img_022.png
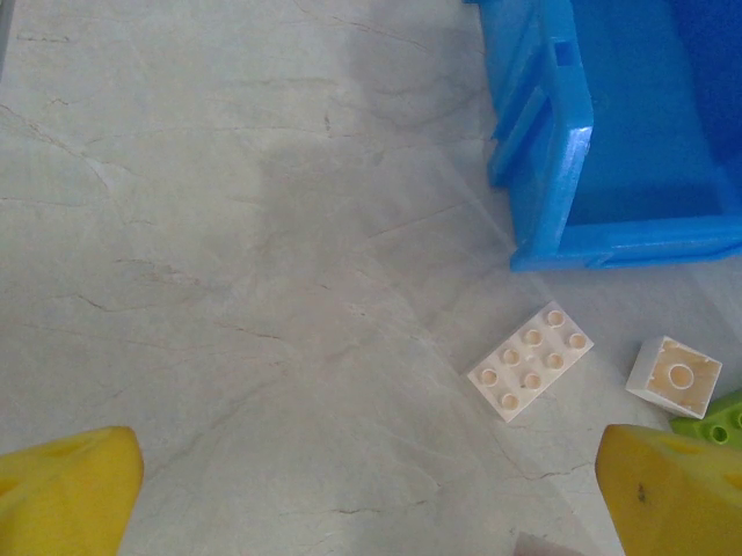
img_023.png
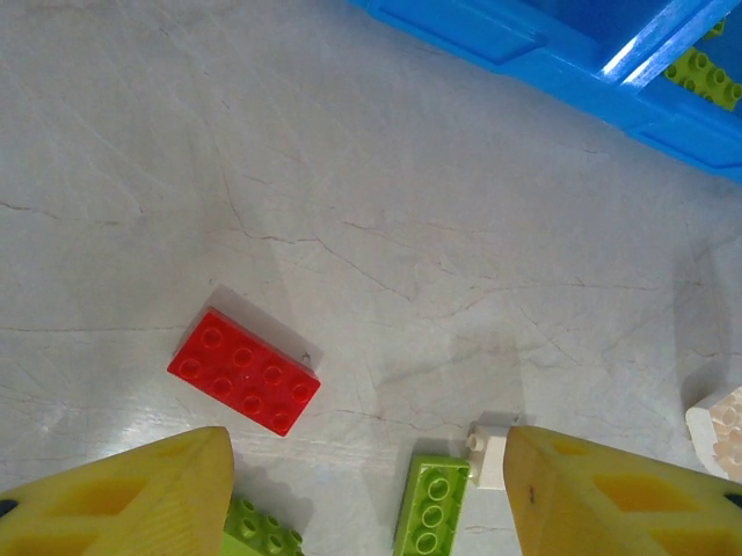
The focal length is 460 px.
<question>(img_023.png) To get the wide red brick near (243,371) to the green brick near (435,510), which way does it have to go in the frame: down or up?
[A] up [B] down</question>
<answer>B</answer>
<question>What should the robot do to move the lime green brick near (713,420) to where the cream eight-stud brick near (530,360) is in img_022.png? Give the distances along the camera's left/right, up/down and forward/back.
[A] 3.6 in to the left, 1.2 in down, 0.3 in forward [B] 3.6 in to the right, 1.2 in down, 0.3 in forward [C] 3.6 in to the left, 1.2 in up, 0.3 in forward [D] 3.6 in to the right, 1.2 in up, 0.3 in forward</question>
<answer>C</answer>
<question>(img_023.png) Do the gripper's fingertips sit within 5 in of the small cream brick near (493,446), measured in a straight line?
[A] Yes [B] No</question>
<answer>B</answer>
